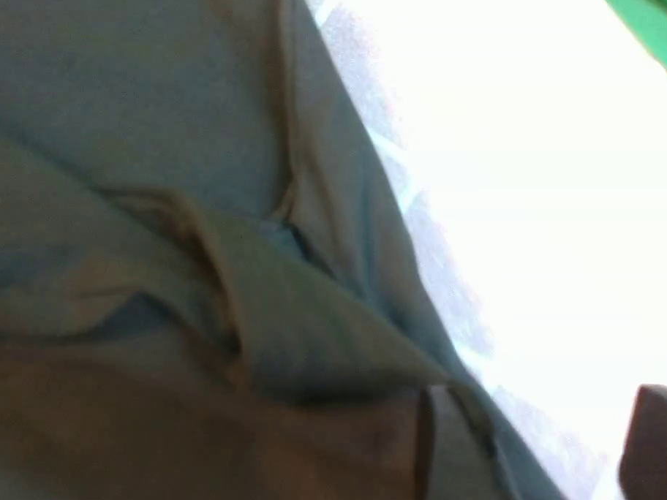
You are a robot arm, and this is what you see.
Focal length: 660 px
<question>whats closer to the camera the spot at pixel (552, 400) or the spot at pixel (71, 248)
Tell me briefly.</question>
<answer>The spot at pixel (71, 248), I think.</answer>
<question>depth of the spot at pixel (611, 282)
Tell me briefly.</question>
<answer>Close to 7.1 inches.</answer>
<question>Which is closer to the camera if you compare the spot at pixel (591, 180) and the spot at pixel (221, 220)? Tell me briefly.</question>
<answer>Looks like the spot at pixel (221, 220).</answer>
<question>How far does the spot at pixel (597, 202) lie from the point of view of this shot? Tell me briefly.</question>
<answer>Roughly 7.2 inches.</answer>
<question>From where this photo was taken, how far away is the spot at pixel (505, 47)? Tell me briefly.</question>
<answer>Depth: 7.1 inches.</answer>
<question>What is the distance between the spot at pixel (71, 248) and the spot at pixel (552, 400), measured point to point? Answer in a sentence.</question>
<answer>That's roughly 4.9 inches.</answer>
